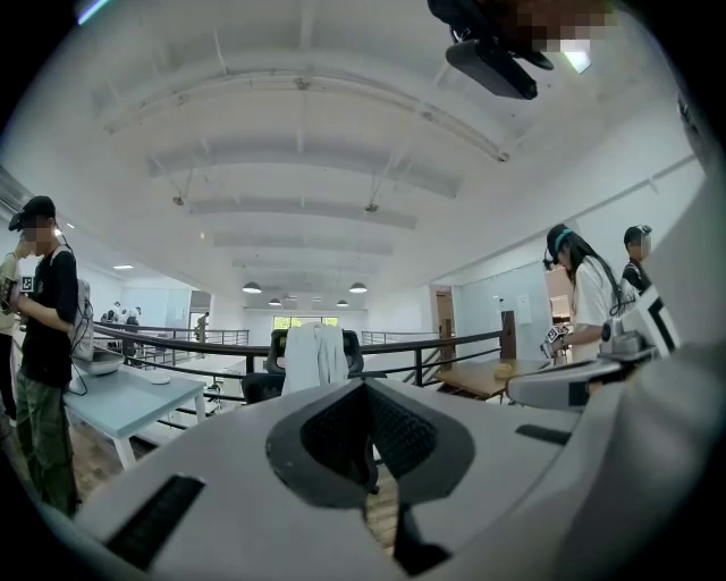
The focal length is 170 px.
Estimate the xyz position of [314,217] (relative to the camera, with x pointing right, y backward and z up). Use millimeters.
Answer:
(-1074, -3554, 1646)

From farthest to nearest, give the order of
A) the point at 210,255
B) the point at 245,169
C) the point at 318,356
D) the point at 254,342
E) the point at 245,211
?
the point at 254,342, the point at 210,255, the point at 245,211, the point at 245,169, the point at 318,356

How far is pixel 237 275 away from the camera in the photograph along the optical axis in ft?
16.686

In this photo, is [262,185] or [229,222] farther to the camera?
[229,222]

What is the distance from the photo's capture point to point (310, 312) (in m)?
6.606

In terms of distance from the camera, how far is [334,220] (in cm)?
369.6

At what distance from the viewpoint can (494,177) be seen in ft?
7.215

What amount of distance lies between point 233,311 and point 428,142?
6945 mm

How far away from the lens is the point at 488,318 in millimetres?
3563

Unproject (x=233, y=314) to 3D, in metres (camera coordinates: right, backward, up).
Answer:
(-4.556, -5.138, -0.831)

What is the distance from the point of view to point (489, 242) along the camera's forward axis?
2.403 meters

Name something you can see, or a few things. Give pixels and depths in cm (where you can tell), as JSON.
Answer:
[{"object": "white garment", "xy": [315, 356], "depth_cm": 43.8}, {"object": "pale table", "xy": [124, 397]}, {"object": "person", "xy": [44, 339]}, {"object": "black office chair", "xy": [275, 354], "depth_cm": 55.5}, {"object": "black railing", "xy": [454, 342], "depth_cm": 175.3}]

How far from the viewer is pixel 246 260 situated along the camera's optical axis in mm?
4614

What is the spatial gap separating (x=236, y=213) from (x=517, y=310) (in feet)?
21.179

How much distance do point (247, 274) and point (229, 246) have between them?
4.824 ft

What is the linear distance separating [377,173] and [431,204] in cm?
143.2

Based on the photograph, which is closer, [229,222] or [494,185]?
[494,185]

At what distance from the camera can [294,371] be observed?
436 millimetres
